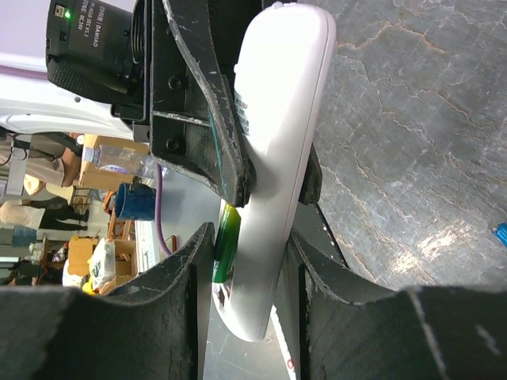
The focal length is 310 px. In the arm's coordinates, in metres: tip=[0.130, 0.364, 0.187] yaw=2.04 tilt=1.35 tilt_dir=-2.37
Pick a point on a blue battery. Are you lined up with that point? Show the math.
Blue battery: at (501, 231)
Going straight down, the gripper lands at: (420, 252)
Offset right in the picture: about 0.060 m
Offset up in the picture: about 0.007 m
Picture right, in the arm's axes = (cos(yaw), sin(yaw)) = (cos(2.04), sin(2.04)) = (-0.452, 0.892)
Picture up, in the arm's axes = (-sin(yaw), cos(yaw)) = (-0.892, -0.452)
Move = offset right * picture right + offset up * picture up = 0.060 * (-0.452, 0.892) + 0.007 * (-0.892, -0.452) = (-0.033, 0.050) m
Goal = tip + move = (0.130, 0.364) + (-0.033, 0.050) = (0.097, 0.414) m
Distance to move = sqrt((-0.033)^2 + 0.050^2) = 0.060 m
Lined up (within 0.02 m)? 0.060 >= 0.02, so no
